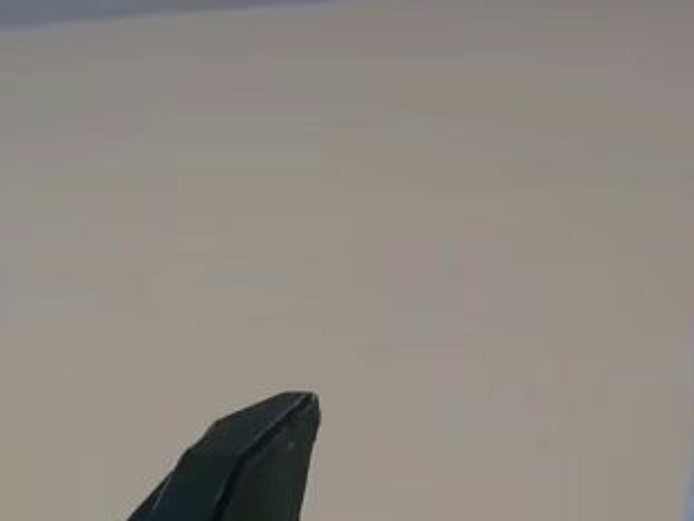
(1) So which is further, the surface at column 621, row 492 or the surface at column 369, row 169?
Solution: surface at column 369, row 169
(2) Report the point-to-point distance between the surface at column 124, row 147 and the surface at column 621, row 492. (in metres) Leave out the unit.
Solution: 0.424
(3) Is the surface at column 472, row 492 more remote from the camera than the surface at column 124, row 147? Reply YES or NO.
Solution: NO.
